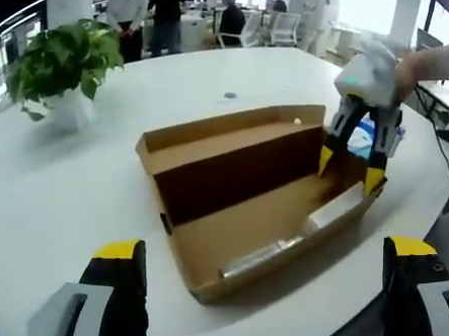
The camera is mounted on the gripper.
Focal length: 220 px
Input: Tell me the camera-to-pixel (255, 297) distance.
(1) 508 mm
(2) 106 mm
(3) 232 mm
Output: (3)
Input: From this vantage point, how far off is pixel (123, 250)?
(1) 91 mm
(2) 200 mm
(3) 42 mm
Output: (1)
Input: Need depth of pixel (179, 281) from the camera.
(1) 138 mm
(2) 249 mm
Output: (2)
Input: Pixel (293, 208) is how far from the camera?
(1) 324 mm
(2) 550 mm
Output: (1)
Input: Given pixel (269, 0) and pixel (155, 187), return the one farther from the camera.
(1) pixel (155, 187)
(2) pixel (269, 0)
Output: (2)
